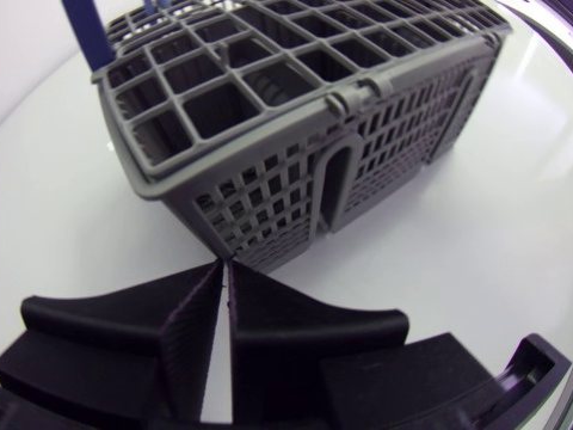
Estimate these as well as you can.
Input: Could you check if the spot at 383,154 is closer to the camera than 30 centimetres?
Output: Yes
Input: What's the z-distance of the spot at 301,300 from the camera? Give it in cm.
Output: Approximately 6.5 centimetres
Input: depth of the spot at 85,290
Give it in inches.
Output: Approximately 6.2 inches
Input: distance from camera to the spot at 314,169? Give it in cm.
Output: Approximately 9.6 centimetres
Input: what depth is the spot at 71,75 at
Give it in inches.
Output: Approximately 12.0 inches
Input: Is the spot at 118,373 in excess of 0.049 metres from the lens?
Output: No
